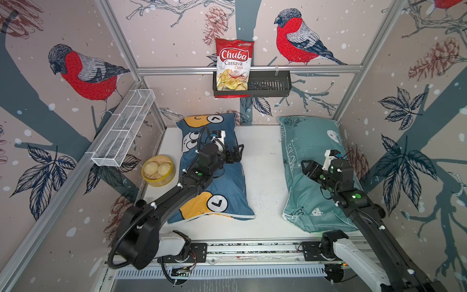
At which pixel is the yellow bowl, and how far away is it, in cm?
(158, 170), 94.8 cm
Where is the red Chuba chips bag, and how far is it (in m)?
(233, 57), 0.845 m
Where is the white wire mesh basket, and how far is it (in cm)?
(138, 103), 91.9 cm
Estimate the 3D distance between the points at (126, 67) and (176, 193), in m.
0.750
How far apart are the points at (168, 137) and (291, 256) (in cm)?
97.8
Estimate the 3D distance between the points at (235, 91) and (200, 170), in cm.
45.3
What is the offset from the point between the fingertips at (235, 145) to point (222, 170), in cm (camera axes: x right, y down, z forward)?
-5.1, 10.0, -8.9
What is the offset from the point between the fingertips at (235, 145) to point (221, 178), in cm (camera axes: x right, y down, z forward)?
-5.4, 13.3, -8.6
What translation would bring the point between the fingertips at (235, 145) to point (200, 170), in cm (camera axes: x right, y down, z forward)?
-12.2, 8.4, -16.7
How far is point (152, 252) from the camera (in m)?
0.440
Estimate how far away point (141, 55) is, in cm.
91.3
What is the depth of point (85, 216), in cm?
65.4
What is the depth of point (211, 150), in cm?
61.7
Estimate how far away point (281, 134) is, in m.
1.167
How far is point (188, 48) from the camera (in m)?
0.889
